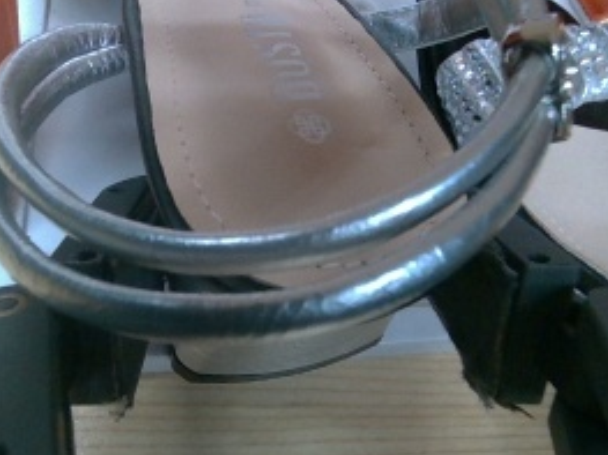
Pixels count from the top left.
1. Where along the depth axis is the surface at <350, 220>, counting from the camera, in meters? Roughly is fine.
0.06
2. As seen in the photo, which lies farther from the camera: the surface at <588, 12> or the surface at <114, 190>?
surface at <588, 12>
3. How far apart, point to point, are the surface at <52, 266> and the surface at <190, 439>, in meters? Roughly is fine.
0.06
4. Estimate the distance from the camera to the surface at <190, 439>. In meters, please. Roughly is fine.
0.11
